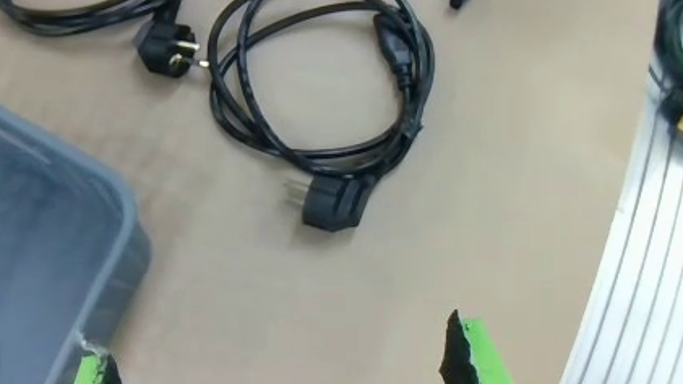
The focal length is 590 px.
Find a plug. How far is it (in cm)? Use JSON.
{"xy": [166, 46], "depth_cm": 37.6}
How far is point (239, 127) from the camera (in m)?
0.400
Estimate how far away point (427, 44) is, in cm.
40.7
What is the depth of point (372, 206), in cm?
39.9
